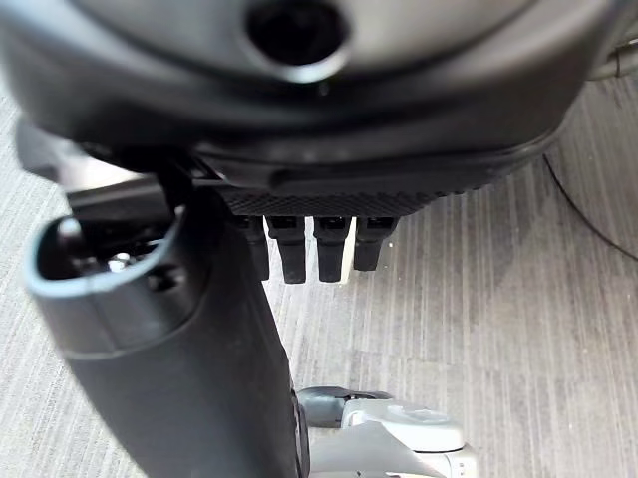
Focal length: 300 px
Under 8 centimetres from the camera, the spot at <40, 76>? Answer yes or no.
Yes
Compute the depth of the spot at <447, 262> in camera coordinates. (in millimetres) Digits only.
649
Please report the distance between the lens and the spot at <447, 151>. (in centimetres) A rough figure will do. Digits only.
6
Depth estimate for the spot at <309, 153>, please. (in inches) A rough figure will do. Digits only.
2
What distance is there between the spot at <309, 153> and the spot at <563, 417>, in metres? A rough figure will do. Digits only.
0.76
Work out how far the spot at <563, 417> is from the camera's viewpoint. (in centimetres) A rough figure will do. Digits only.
56
